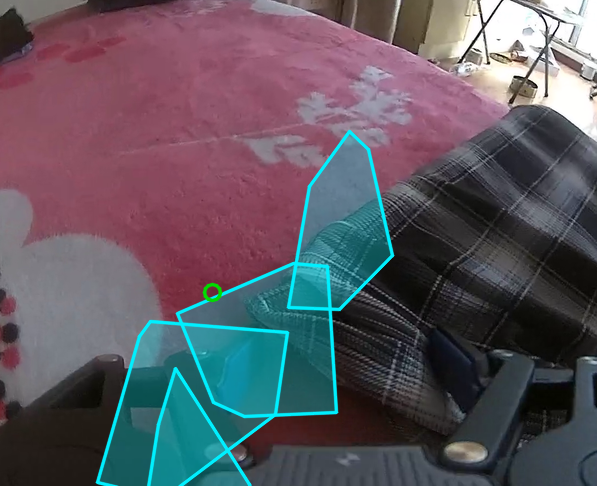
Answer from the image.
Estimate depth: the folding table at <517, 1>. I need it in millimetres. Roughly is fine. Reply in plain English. Looks like 1261 millimetres.
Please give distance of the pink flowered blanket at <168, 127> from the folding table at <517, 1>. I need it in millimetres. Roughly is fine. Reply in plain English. Approximately 1646 millimetres.
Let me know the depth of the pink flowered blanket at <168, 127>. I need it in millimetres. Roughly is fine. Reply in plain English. It's about 253 millimetres away.
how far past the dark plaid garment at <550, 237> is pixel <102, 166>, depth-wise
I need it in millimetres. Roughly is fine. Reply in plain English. Around 42 millimetres deeper.
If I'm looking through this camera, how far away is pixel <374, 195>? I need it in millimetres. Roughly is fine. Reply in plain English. About 214 millimetres from the camera.
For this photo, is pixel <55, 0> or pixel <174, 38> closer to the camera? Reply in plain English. Looks like pixel <174, 38>.
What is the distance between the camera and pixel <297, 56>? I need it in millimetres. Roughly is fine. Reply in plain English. That's 346 millimetres.
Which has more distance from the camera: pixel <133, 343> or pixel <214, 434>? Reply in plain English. Pixel <133, 343> is more distant.
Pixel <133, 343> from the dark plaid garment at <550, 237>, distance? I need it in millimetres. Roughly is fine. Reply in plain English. roughly 200 millimetres
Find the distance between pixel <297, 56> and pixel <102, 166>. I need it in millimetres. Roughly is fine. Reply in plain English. Looks like 210 millimetres.
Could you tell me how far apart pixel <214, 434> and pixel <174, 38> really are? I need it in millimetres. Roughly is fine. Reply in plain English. Roughly 412 millimetres in a straight line.
